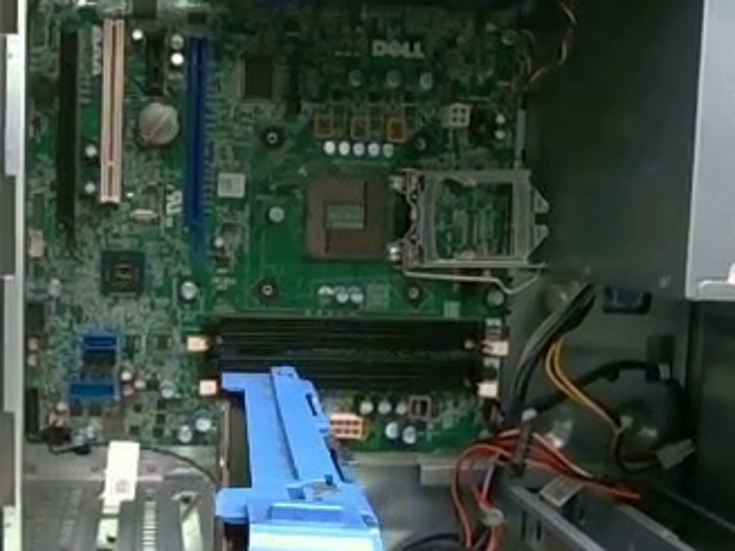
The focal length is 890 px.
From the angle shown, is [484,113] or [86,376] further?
[484,113]

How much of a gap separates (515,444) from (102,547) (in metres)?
0.21

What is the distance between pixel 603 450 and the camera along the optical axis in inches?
19.55

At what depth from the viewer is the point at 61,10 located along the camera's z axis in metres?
0.41

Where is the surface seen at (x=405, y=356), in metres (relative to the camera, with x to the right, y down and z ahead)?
(0.018, 0.041, 0.457)

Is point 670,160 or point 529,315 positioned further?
point 529,315

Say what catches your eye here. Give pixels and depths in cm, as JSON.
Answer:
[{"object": "motherboard", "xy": [264, 205], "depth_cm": 43.9}]

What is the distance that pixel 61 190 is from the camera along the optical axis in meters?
0.41

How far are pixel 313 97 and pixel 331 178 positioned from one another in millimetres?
41

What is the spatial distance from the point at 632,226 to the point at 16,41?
24.4 centimetres

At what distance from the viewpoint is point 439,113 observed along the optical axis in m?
0.46

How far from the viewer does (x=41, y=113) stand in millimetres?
408

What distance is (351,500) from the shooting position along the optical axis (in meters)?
0.14

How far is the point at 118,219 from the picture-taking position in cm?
42.2

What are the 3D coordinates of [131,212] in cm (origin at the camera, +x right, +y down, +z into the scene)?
(-11.5, -3.1, 42.3)

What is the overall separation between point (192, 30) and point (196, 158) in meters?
0.06

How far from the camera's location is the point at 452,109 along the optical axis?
1.464ft

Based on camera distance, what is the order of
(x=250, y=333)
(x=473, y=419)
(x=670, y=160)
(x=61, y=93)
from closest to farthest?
(x=670, y=160) < (x=61, y=93) < (x=250, y=333) < (x=473, y=419)
